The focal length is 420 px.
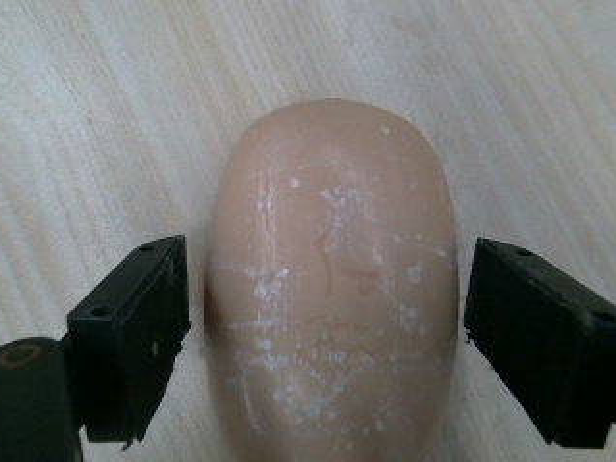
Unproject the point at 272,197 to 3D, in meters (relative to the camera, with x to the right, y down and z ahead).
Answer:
(-0.008, -0.007, 0.089)

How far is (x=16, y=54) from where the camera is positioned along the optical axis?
10.6 cm

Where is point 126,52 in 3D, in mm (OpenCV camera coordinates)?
(-49, -48, 109)

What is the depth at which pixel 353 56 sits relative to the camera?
0.115m

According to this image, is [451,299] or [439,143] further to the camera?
[439,143]

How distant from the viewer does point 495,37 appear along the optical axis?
0.393ft

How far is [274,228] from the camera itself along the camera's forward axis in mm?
88

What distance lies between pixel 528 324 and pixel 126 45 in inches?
4.53

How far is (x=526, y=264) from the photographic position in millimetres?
80

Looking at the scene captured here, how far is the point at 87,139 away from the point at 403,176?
0.082m

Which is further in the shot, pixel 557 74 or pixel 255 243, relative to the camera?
pixel 557 74

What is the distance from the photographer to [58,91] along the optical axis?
0.107 m

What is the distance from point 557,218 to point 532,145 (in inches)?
0.86

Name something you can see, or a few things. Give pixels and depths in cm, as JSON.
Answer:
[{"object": "soap bar", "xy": [332, 280], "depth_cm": 8.7}]

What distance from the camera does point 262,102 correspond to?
113 mm

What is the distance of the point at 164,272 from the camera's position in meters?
0.078

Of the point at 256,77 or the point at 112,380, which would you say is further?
the point at 256,77
